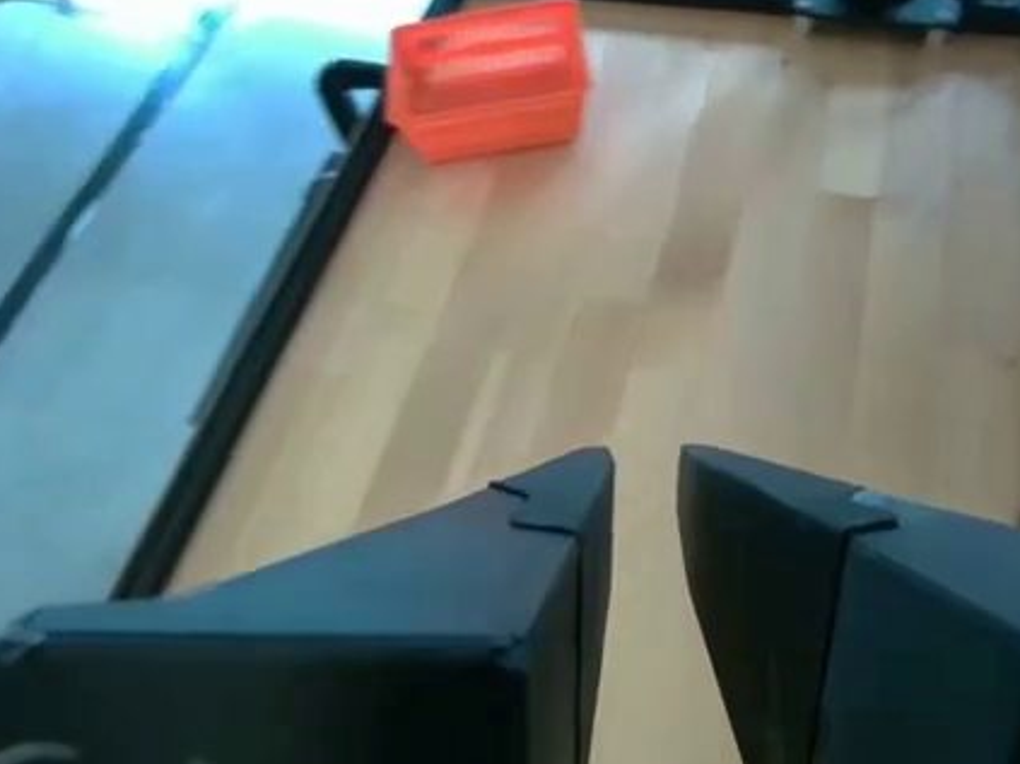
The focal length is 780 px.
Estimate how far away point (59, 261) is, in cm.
172.2
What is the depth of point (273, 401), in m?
0.545
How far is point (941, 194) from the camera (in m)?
0.573
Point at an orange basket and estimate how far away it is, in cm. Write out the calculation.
Position in the image: (485, 68)
Edges: (475, 10), (498, 153)
Size in the image = sqrt((498 - 475)^2 + (153 - 10)^2) = 145 px
Real size ≈ 12.4 cm
Distance from the camera = focal length * real size / size in the image = 780 * 12.4 / 145 = 66.7 cm
